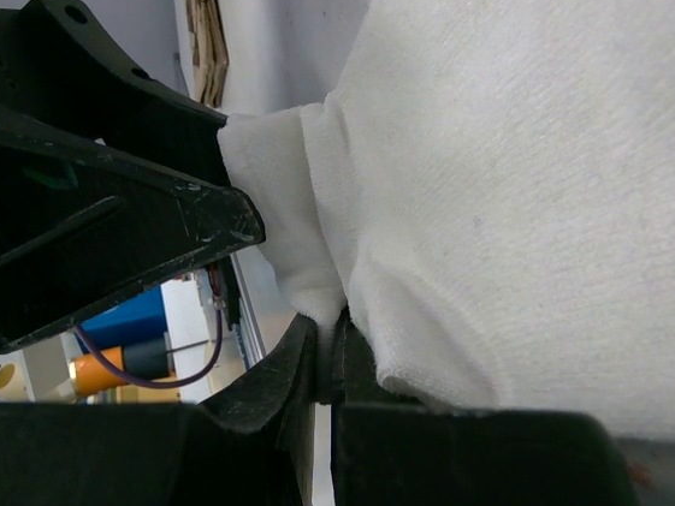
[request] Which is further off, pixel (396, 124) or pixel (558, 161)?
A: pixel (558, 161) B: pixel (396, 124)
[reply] B
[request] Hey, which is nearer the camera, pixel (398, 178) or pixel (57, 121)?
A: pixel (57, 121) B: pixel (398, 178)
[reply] B
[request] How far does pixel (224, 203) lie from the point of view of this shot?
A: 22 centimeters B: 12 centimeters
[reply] B
